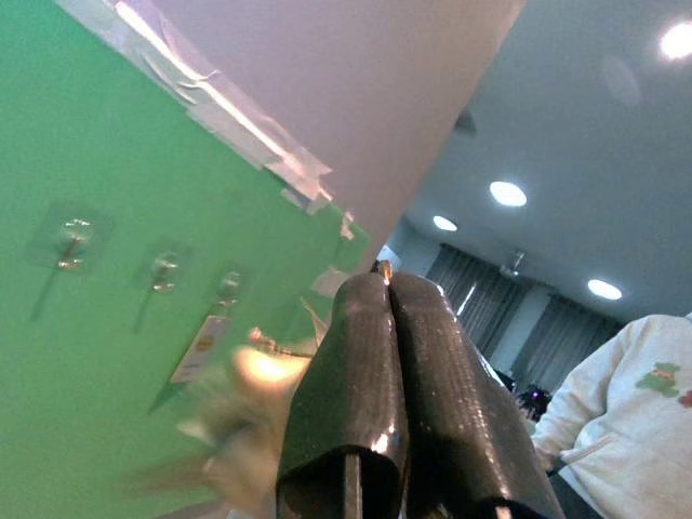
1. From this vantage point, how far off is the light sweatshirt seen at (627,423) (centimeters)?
89.8 centimeters
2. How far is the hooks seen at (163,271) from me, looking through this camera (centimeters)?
43.1 centimeters
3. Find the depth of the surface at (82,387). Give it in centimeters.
40.9 centimeters
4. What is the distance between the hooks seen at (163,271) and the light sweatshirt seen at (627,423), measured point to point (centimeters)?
94.2 centimeters
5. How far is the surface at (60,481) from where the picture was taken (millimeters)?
434 millimeters
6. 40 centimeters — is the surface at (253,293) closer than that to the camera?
no
